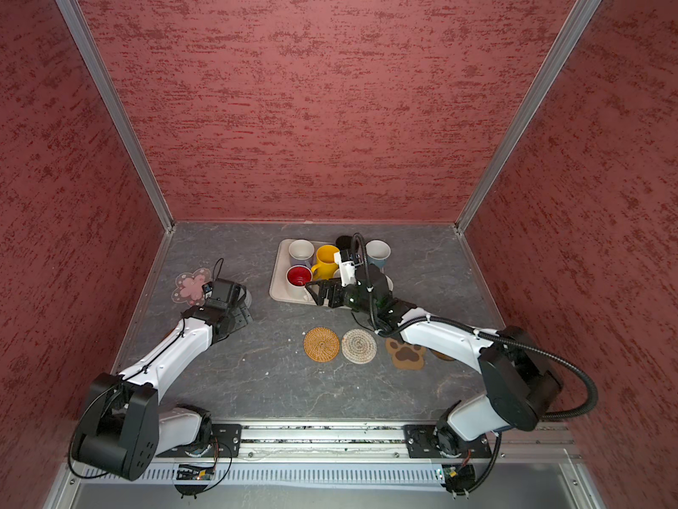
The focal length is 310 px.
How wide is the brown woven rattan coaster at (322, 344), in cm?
10.2
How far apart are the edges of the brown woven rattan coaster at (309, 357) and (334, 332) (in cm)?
10.6
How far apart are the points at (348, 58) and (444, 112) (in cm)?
33.5
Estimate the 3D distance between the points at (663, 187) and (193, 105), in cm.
109.1
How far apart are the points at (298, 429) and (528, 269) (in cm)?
79.7
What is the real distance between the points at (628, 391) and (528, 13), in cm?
87.0
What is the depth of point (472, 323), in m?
0.974
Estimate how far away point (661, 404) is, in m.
0.575
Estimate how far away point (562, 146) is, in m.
0.793
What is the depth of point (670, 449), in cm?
56.4
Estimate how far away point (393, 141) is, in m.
0.986
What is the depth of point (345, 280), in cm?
76.7
